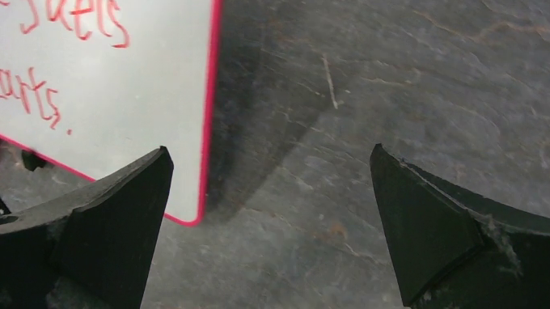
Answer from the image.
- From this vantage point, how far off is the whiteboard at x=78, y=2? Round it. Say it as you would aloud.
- Thirty centimetres.
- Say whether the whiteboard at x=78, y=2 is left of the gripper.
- Yep.
